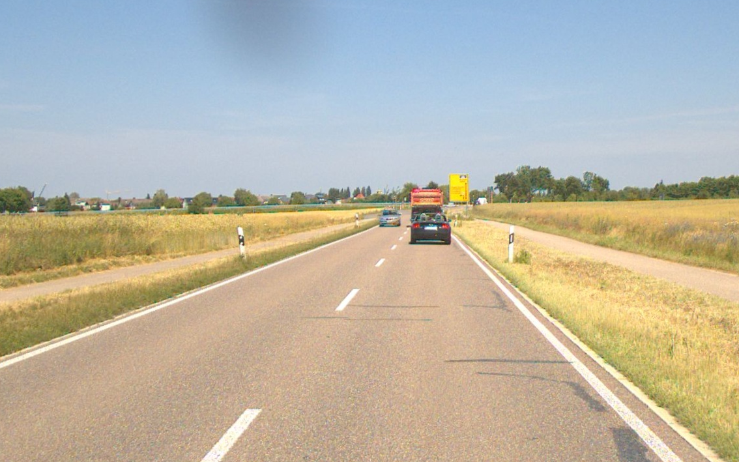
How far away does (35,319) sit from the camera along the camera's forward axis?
13.8 m

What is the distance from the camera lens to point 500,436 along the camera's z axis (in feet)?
23.1

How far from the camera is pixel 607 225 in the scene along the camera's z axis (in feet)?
180

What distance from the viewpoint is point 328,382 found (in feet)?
30.5

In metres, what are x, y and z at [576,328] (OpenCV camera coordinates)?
(2.65, 1.18, 13.32)

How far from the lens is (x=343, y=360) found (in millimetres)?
10646

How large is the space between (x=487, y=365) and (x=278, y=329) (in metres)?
3.83

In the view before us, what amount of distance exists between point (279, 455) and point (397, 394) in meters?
2.18

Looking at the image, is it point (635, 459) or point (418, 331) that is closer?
point (635, 459)

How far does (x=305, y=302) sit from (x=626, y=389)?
878 cm

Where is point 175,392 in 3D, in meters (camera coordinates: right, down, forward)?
(-1.60, 1.28, 8.91)

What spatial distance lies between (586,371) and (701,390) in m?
1.66

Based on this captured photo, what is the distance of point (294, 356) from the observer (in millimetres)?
10926

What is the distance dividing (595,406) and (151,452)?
140 inches

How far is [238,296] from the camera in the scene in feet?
60.4

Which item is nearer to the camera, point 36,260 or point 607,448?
point 607,448

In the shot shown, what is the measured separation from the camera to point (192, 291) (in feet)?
64.9

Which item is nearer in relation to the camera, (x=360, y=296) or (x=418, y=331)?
(x=418, y=331)

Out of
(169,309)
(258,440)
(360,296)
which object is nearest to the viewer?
(258,440)

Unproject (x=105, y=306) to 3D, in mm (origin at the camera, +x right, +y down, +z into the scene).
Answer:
(-3792, 1038, 15560)

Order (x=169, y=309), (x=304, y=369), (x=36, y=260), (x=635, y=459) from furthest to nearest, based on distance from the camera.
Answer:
(x=36, y=260)
(x=169, y=309)
(x=304, y=369)
(x=635, y=459)

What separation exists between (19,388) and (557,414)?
4.56 meters

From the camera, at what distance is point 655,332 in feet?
42.1
